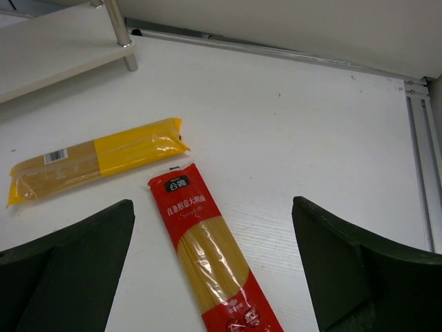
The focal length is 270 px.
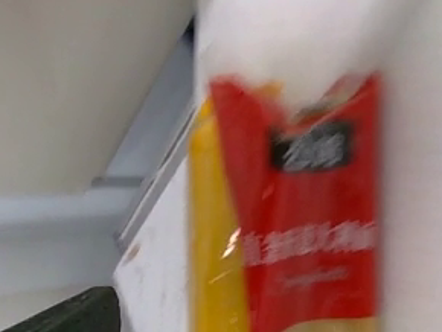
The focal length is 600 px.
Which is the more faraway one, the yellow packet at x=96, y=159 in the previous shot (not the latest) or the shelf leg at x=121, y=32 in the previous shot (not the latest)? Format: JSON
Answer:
{"estimate": "shelf leg"}
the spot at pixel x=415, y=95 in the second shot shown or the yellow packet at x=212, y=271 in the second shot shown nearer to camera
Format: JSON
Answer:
{"estimate": "spot at pixel x=415, y=95 in the second shot shown"}
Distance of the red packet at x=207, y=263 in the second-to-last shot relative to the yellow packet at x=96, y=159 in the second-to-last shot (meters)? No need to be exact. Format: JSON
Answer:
{"estimate_m": 0.25}
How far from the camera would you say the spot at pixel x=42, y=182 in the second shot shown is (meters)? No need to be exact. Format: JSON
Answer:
{"estimate_m": 0.66}
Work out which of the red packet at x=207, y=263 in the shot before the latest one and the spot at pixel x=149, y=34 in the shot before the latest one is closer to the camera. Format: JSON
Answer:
{"estimate": "red packet at x=207, y=263 in the shot before the latest one"}
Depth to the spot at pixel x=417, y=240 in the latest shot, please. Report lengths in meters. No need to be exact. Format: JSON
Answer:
{"estimate_m": 0.24}
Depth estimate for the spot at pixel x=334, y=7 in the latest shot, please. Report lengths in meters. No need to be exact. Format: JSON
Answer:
{"estimate_m": 0.28}
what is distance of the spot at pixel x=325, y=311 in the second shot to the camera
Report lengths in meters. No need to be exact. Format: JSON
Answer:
{"estimate_m": 0.25}
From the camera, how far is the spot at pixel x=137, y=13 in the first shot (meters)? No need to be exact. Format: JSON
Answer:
{"estimate_m": 0.70}
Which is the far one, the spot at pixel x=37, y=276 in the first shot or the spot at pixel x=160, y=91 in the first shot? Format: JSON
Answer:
{"estimate": "spot at pixel x=160, y=91 in the first shot"}
